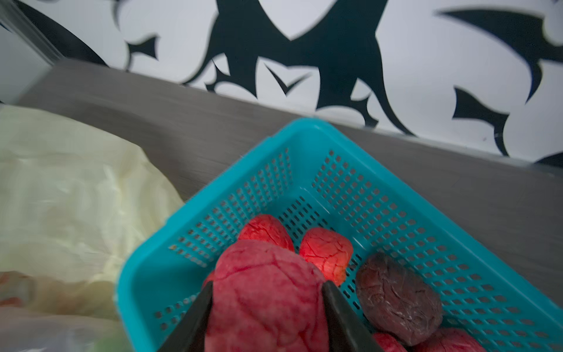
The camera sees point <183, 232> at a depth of 19.2cm.
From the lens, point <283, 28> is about 29.1cm away.
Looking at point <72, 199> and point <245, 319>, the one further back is point <72, 199>.
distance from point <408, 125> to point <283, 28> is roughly 26.2cm
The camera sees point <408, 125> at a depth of 35.1cm.
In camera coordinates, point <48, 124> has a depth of 25.6cm.
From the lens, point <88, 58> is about 47.3cm away.
